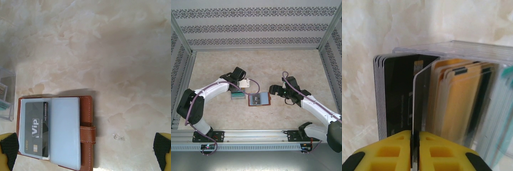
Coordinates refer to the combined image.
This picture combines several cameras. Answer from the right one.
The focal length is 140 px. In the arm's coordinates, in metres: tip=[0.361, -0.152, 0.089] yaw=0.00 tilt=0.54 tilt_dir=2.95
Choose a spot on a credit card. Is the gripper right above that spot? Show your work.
Credit card: pixel (420, 89)
Going straight down, the gripper lands at: (450, 96)
Error right in the picture: about 0.001 m
Error up in the picture: about 0.034 m
Picture right, in the arm's axes = (cos(yaw), sin(yaw)) = (cos(0.00), sin(0.00)) = (1.000, 0.000)
Picture up, in the arm's axes = (-sin(yaw), cos(yaw)) = (0.000, 1.000)
Move = error right * picture right + error up * picture up = 0.001 * (1.000, 0.000) + 0.034 * (0.000, 1.000) = (0.001, 0.034) m
Target = tip + move = (0.361, -0.152) + (0.001, 0.034) = (0.362, -0.118) m
Distance to move = sqrt(0.001^2 + 0.034^2) = 0.034 m
Lined up (within 0.02 m)? 0.034 >= 0.02, so no
